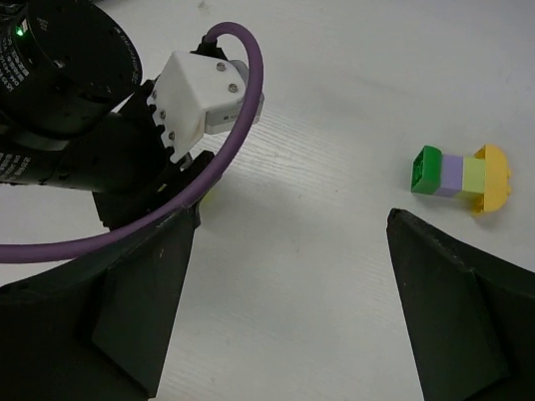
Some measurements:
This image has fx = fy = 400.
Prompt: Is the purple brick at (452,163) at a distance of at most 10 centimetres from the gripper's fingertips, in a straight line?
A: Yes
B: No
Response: B

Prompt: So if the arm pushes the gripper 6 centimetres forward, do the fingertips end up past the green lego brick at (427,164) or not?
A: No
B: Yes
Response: A

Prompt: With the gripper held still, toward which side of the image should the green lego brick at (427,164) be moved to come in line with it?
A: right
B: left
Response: B

